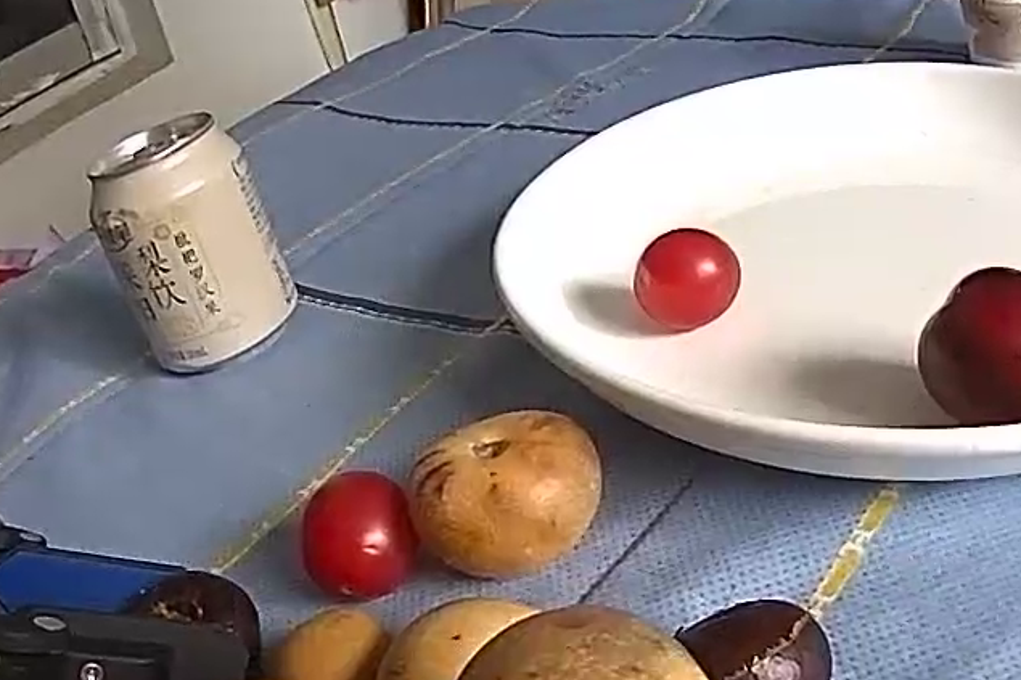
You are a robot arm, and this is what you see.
Once the image is turned upside down by a half-turn rotation, is the small red tomato at [687, 280] on the left or right of the dark red plum?
Answer:
Right.
The arm must reach the small red tomato at [687, 280], starting from the dark red plum; which direction across the image is that, left or right?
Answer:
Left.
